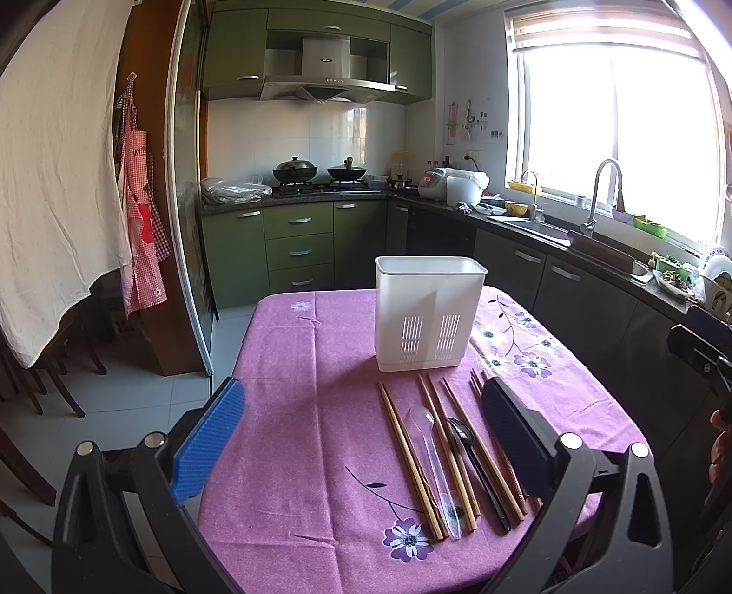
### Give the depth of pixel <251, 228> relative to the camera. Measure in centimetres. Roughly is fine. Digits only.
168

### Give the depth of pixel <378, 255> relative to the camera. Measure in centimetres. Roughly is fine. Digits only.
213

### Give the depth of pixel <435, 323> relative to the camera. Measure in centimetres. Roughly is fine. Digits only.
37

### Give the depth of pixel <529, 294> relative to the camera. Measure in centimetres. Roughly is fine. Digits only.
102

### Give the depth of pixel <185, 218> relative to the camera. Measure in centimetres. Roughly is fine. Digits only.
121

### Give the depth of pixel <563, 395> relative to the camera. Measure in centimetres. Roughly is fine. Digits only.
35

